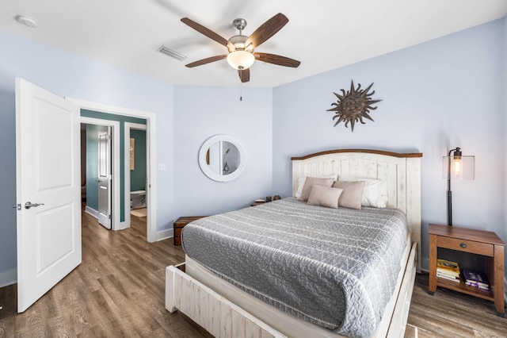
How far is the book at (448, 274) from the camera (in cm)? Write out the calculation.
Endpoints: (436, 271), (459, 276)
Actual size ≈ 22.6 cm
Size in the image = √((459 − 436)² + (276 − 271)²) = 24 px
Focal length ≈ 230 px
Distance = focal length × actual size ÷ size in the image = 230 × 22.6 ÷ 24 = 216.6 cm
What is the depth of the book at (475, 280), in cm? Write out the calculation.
Endpoints: (462, 270), (489, 288)
Actual size ≈ 31.5 cm
Size in the image = √((489 − 462)² + (288 − 270)²) = 32 px
Distance = focal length × actual size ÷ size in the image = 230 × 31.5 ÷ 32 = 226.4 cm
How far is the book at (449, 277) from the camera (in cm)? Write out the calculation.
Endpoints: (436, 275), (460, 279)
Actual size ≈ 23.5 cm
Size in the image = √((460 − 436)² + (279 − 275)²) = 24 px
Distance = focal length × actual size ÷ size in the image = 230 × 23.5 ÷ 24 = 225.2 cm
